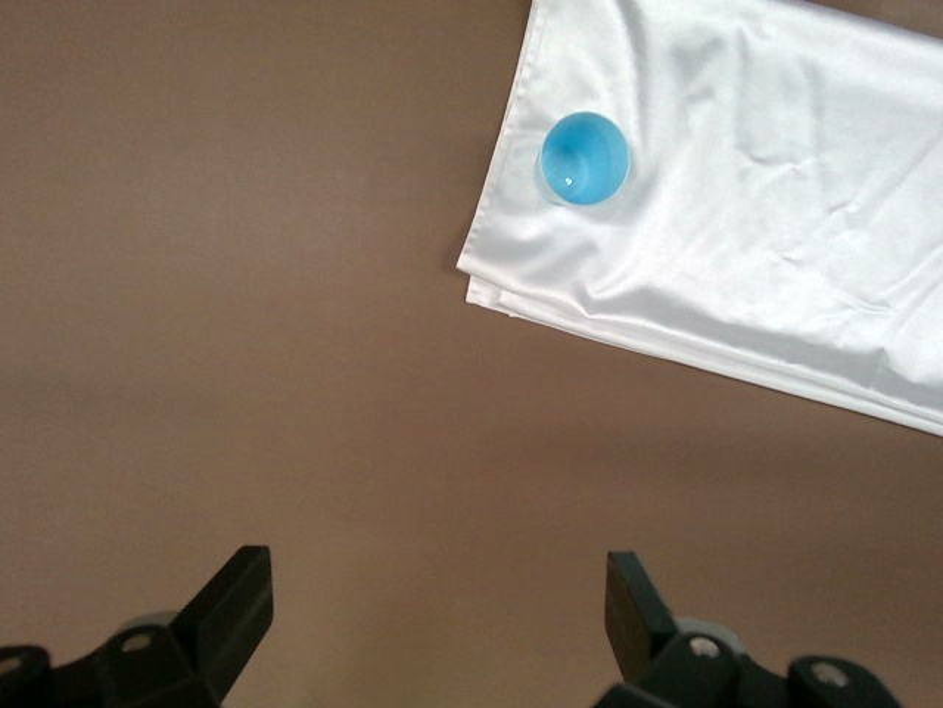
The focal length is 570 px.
Input: Set the gripper width for the blue cup at (584, 155): how wide is it?
A: 42 mm
B: 76 mm
C: 139 mm
D: 23 mm
Output: B
Input: How far is the white cloth at (763, 250) from the blue cup at (584, 155)?
A: 645 mm
B: 121 mm
C: 212 mm
D: 369 mm
Output: C
